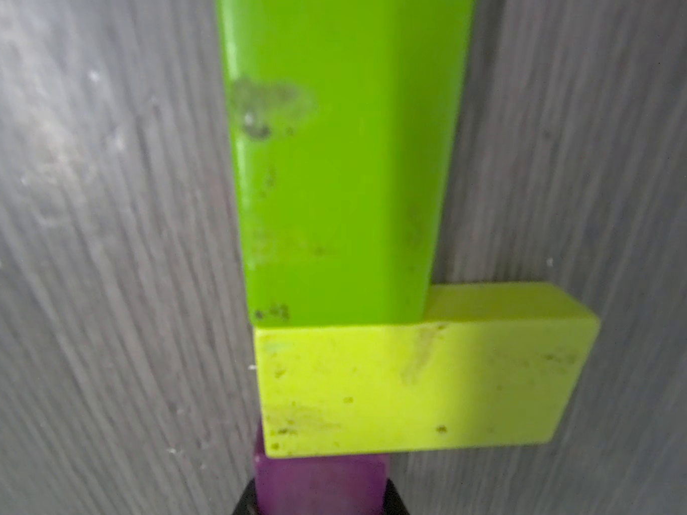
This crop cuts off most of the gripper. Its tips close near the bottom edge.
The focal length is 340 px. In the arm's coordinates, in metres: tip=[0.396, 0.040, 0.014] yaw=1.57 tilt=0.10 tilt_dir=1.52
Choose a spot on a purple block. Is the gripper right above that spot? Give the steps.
Purple block: pixel (317, 479)
Where the gripper would land: (327, 495)
Gap right in the picture ≈ -0.004 m
Gap up in the picture ≈ 0.024 m
Picture right, in the arm's axes = (cos(yaw), sin(yaw)) = (cos(1.57), sin(1.57)) = (0.001, 1.000)
Picture up, in the arm's axes = (-sin(yaw), cos(yaw)) = (-1.000, 0.001)
Move = gap right × picture right + gap up × picture up = -0.004 × (0.001, 1.000) + 0.024 × (-1.000, 0.001) = (-0.024, -0.004) m
Goal = tip + move = (0.396, 0.040) + (-0.024, -0.004) = (0.372, 0.036) m
Length of the move = √((-0.024)² + (-0.004)²) = 0.024 m
Lined up (within 0.02 m)? 0.024 ≥ 0.02, so no
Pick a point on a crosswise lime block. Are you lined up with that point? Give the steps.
Crosswise lime block: pixel (417, 384)
Where the gripper would land: (327, 495)
Gap right in the picture ≈ 0.014 m
Gap up in the picture ≈ 0.049 m
Picture right, in the arm's axes = (cos(yaw), sin(yaw)) = (cos(1.57), sin(1.57)) = (0.001, 1.000)
Picture up, in the arm's axes = (-sin(yaw), cos(yaw)) = (-1.000, 0.001)
Move = gap right × picture right + gap up × picture up = 0.014 × (0.001, 1.000) + 0.049 × (-1.000, 0.001) = (-0.049, 0.014) m
Goal = tip + move = (0.396, 0.040) + (-0.049, 0.014) = (0.347, 0.054) m
Length of the move = √((-0.049)² + 0.014²) = 0.051 m
Lined up (within 0.02 m)? 0.051 ≥ 0.02, so no
